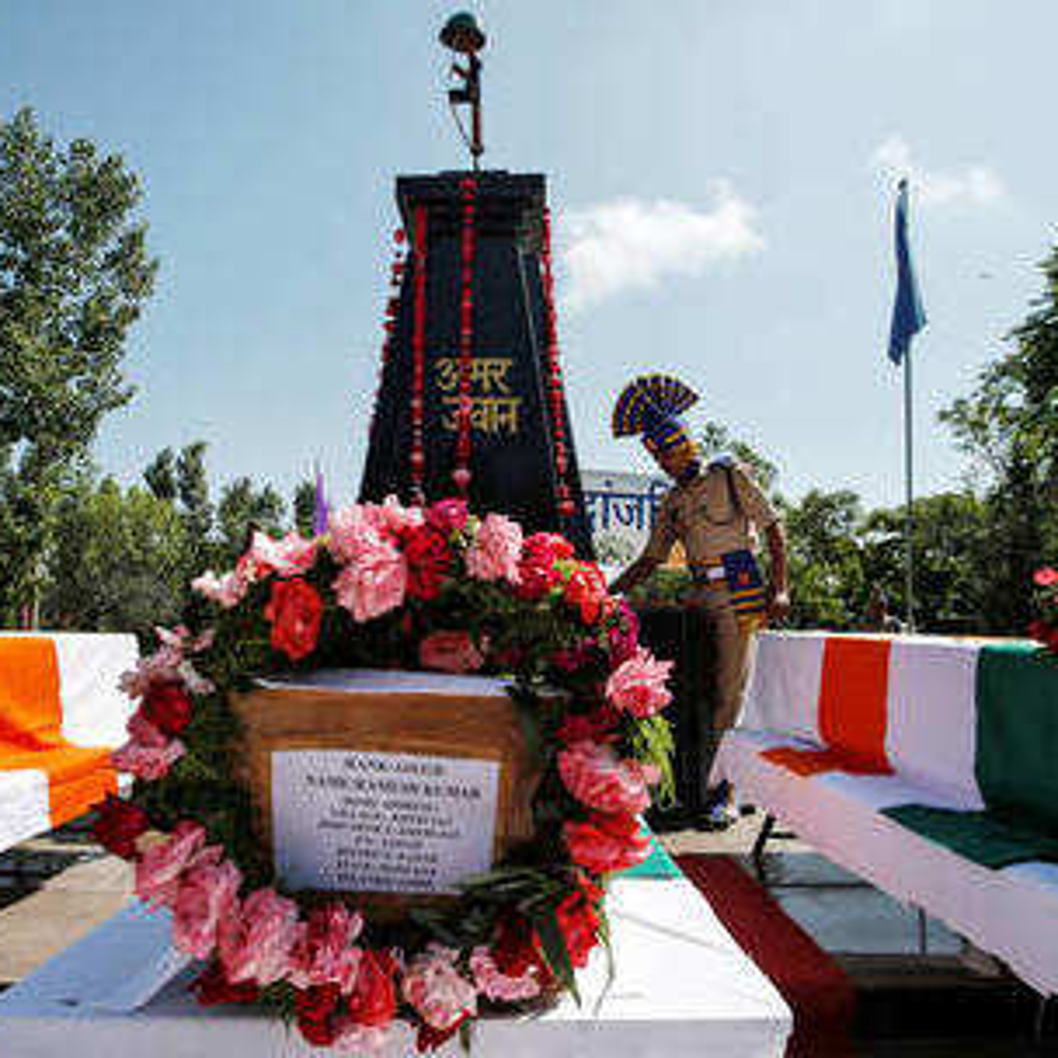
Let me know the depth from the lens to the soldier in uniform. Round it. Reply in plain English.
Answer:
The soldier in uniform sits 426 cm from the camera.
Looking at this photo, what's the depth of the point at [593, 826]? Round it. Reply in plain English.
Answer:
The camera depth at the point at [593, 826] is 179 cm.
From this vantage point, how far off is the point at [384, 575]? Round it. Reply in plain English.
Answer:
The picture puts the point at [384, 575] at a depth of 181 cm.
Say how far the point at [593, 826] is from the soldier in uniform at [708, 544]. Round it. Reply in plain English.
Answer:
The vector from the point at [593, 826] to the soldier in uniform at [708, 544] has a length of 260 cm.
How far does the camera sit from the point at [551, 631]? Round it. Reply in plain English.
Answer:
The distance between the lens and the point at [551, 631] is 188 cm.
